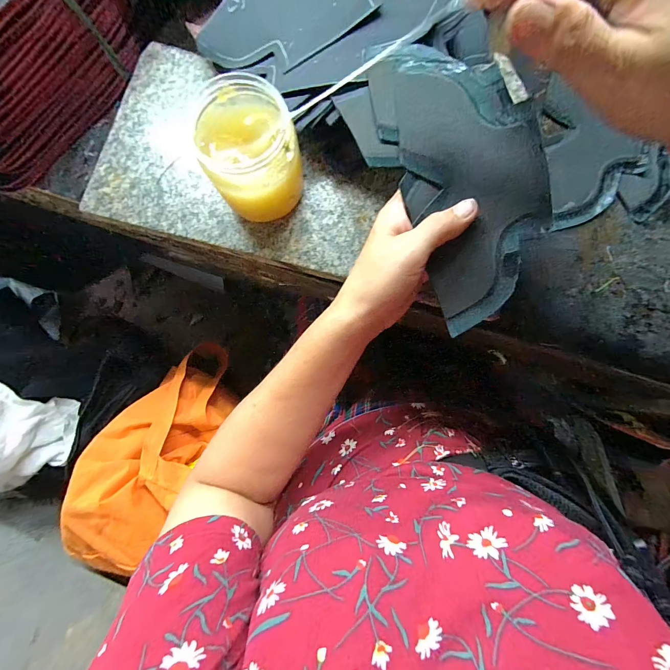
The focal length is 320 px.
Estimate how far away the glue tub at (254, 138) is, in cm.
25.7
